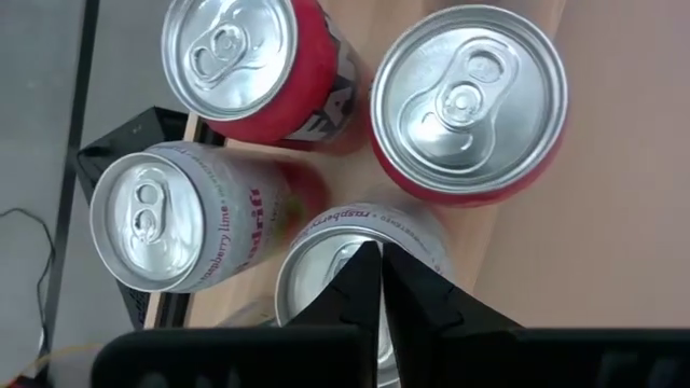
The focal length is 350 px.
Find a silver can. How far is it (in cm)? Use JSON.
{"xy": [188, 216], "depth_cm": 12.9}
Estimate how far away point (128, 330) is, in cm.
155.6
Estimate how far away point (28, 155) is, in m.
1.72
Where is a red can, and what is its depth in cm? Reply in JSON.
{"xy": [266, 73], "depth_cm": 11.9}
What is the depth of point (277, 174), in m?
0.18
